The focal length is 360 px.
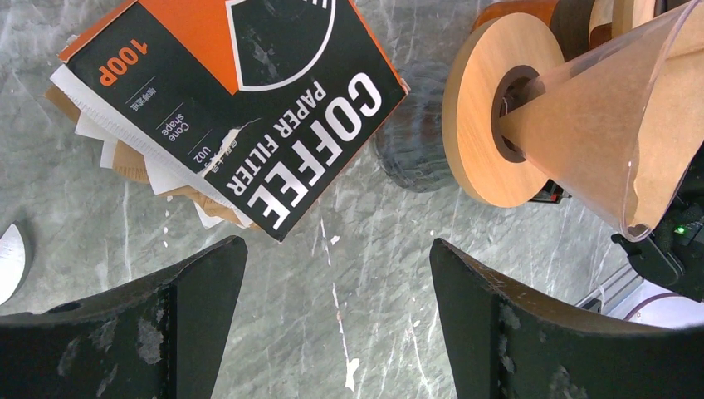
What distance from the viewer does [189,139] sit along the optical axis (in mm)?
172

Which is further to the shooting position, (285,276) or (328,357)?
(328,357)

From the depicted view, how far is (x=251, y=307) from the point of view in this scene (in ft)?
0.874

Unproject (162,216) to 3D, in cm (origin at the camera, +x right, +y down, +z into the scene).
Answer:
(-11.8, 0.9, 22.3)

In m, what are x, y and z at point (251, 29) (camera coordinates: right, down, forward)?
(-0.050, -0.087, 0.179)

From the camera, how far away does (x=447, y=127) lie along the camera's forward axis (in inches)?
8.08

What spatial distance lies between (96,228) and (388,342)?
0.264m

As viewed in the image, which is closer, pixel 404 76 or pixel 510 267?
pixel 404 76

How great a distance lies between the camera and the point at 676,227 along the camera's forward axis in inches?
13.06

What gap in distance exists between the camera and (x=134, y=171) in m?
0.191

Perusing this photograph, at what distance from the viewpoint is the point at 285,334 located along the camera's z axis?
286 mm

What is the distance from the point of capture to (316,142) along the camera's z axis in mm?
214

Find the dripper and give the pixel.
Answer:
[668, 83]

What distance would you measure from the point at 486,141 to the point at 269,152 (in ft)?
0.418

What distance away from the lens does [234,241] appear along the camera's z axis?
136 mm

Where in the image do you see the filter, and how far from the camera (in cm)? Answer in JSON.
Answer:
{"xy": [574, 134], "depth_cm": 17.6}

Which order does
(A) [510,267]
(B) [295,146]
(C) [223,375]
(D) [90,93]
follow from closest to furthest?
(D) [90,93] → (B) [295,146] → (C) [223,375] → (A) [510,267]

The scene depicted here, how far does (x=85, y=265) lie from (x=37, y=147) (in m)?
0.069

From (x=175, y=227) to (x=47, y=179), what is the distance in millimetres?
70
